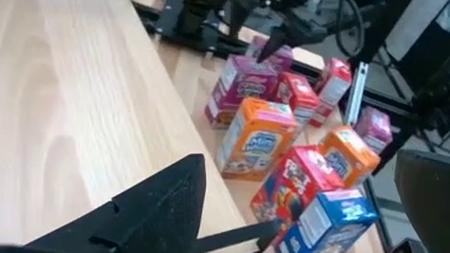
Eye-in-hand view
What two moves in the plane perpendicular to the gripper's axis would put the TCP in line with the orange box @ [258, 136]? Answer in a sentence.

The gripper should go 19 mm to the left and 162 mm down.

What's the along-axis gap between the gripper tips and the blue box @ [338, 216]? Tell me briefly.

259 mm along the approach axis.

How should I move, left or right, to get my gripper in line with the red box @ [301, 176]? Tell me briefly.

Right.

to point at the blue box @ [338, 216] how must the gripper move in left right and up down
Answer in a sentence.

Move 71 mm to the right and 208 mm down to align with the blue box @ [338, 216].

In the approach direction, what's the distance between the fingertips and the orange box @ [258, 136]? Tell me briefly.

371 mm in the pointing direction.

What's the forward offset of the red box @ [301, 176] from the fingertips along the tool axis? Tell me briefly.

316 mm ahead.

